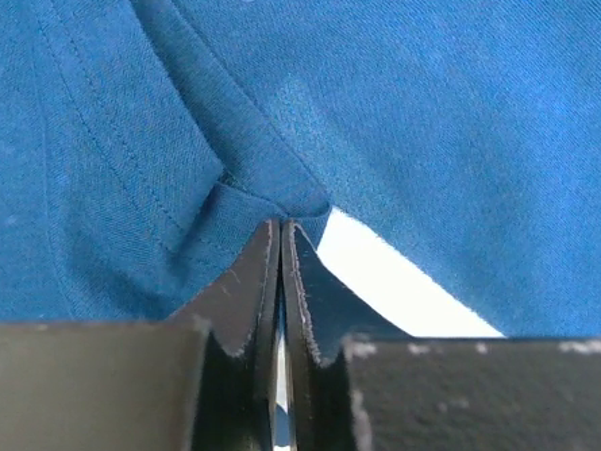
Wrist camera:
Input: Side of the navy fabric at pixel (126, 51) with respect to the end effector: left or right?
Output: Pretty sure it's left.
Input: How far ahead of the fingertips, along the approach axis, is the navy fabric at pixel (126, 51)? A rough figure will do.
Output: 0.03 m or so.
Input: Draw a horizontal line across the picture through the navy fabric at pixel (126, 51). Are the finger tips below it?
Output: Yes.
